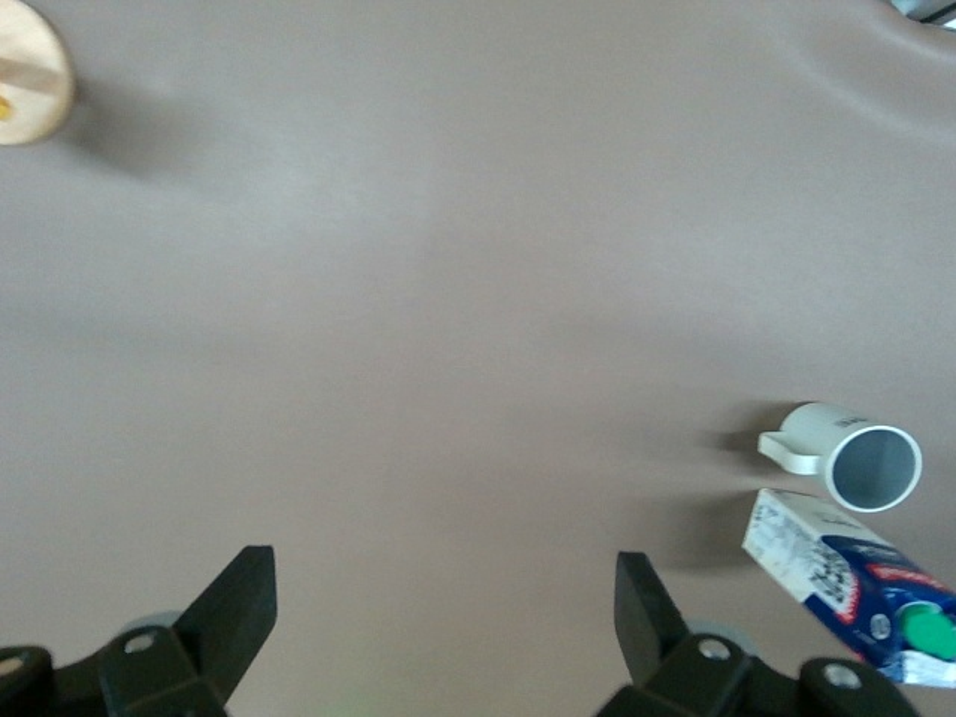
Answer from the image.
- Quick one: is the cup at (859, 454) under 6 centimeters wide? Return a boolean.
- false
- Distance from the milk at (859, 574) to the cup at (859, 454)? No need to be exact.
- 16 centimeters
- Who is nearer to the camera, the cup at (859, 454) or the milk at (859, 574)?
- the milk
